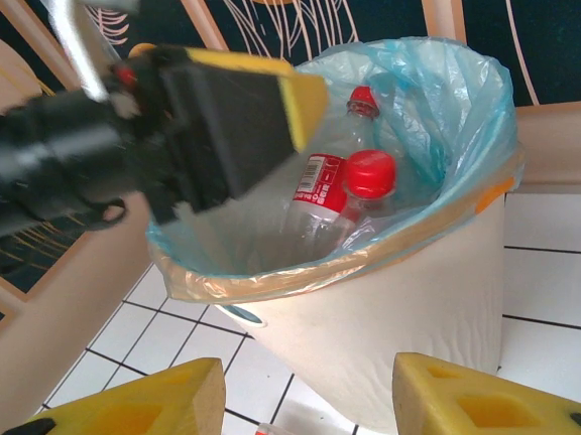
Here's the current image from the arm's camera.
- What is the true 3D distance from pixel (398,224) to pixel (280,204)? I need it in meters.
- Approximately 0.211 m.
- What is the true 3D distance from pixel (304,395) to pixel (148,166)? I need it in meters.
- Approximately 0.386 m.
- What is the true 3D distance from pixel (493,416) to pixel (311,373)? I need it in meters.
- Approximately 0.247 m.
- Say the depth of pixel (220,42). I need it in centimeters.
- 64.1 cm or so.
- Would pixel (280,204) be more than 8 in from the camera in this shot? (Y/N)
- Y
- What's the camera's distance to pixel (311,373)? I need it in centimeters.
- 30.0 cm from the camera.
